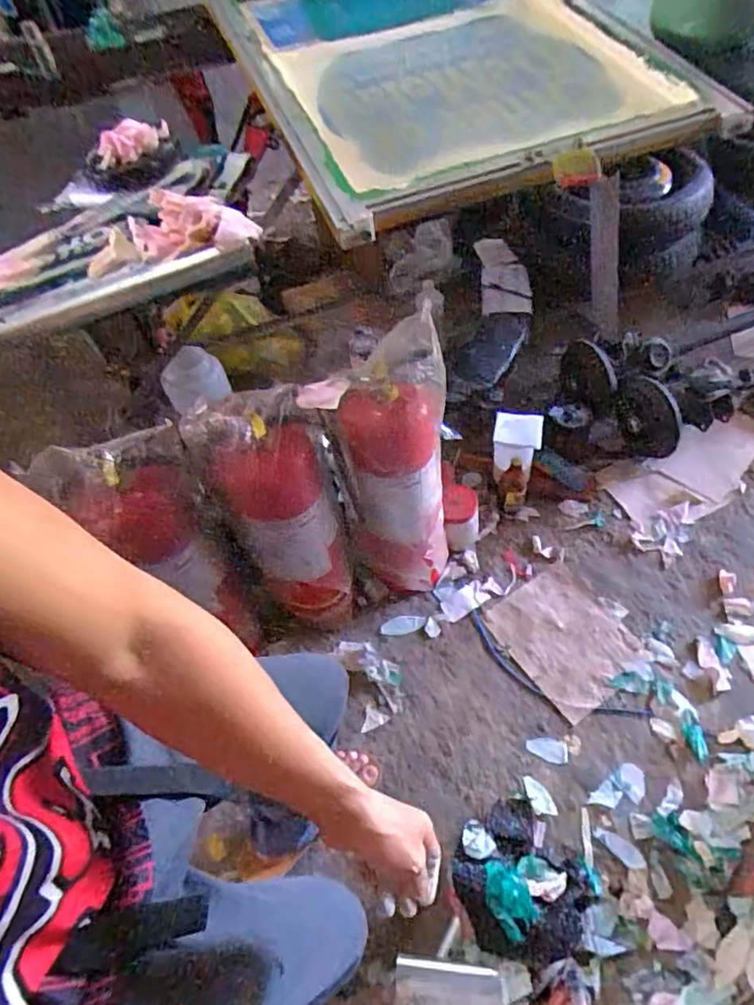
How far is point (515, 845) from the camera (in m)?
0.89
